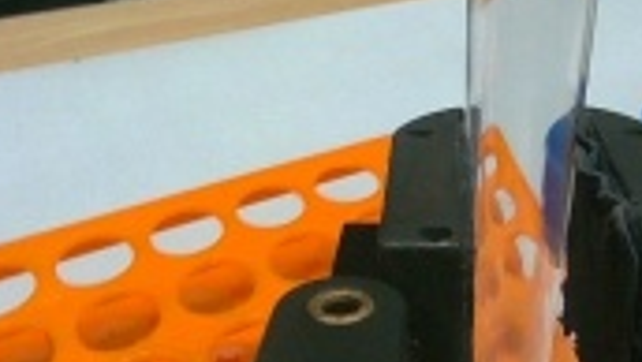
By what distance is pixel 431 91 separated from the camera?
0.355 m

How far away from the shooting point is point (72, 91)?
14.19 inches

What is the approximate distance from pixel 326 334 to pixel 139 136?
0.896 feet

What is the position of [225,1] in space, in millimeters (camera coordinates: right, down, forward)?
(-52, -102, 469)

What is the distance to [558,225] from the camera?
0.084 metres

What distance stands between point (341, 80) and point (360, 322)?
0.299m

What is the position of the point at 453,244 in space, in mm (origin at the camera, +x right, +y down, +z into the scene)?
(13, 6, 79)

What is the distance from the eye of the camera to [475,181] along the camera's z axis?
0.083 metres

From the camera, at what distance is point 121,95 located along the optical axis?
0.356 metres

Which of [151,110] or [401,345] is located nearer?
[401,345]

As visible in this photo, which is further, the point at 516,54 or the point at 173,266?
the point at 173,266

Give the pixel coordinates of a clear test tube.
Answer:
(524, 210)

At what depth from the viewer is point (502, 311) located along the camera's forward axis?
0.298 ft

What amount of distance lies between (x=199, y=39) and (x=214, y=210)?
0.194 metres

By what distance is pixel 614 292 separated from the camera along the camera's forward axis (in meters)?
0.079

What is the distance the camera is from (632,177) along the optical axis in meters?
0.083

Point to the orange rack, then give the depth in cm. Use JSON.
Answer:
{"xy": [27, 337], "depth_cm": 18.9}

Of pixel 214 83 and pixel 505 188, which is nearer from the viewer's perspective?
pixel 505 188
